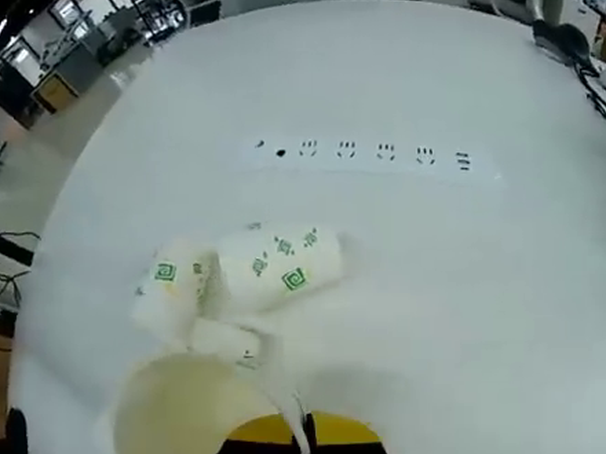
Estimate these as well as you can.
estimated depth of the paper cup at (270, 263): 195 mm
length estimate for the paper cup at (270, 263): 84 mm
the paper cup at (270, 263) est. width: 53 mm
